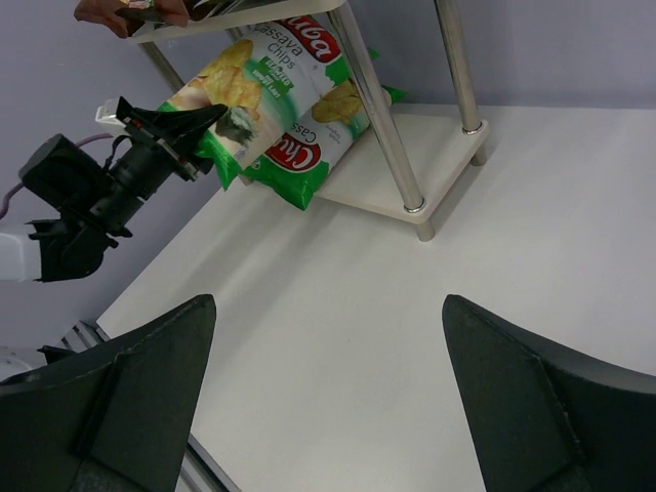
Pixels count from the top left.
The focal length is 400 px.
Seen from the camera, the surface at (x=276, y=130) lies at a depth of 51.2 centimeters.
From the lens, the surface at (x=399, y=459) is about 41.1 centimeters away.
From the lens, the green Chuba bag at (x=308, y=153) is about 61.9 centimeters away.
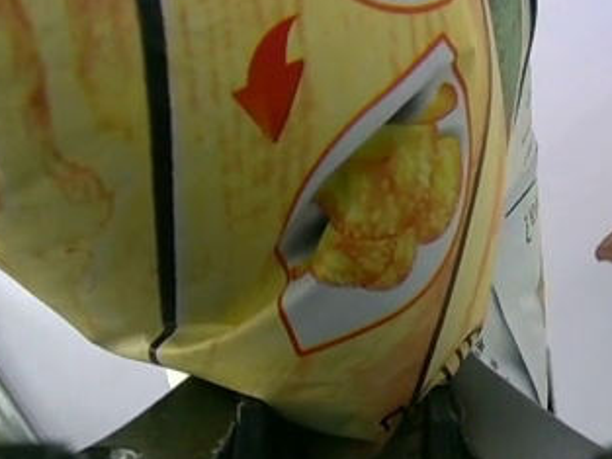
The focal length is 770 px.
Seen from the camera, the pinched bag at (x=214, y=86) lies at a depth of 6.9 centimeters.
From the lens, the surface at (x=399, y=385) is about 9.4 centimeters away.
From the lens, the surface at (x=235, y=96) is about 7.0 centimeters away.
